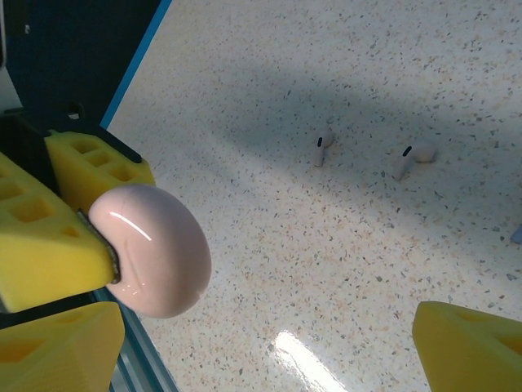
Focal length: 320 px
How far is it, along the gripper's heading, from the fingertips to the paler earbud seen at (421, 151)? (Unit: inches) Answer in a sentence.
To be level with the paler earbud seen at (421, 151), the gripper must still advance 5.3 inches.
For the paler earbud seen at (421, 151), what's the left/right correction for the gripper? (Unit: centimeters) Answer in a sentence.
Relative to the jaws, the side-to-side position of the paler earbud seen at (421, 151) is 10.3 centimeters to the right.
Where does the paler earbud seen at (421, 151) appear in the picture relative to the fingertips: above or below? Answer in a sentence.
The paler earbud seen at (421, 151) appears above the fingertips in the picture.
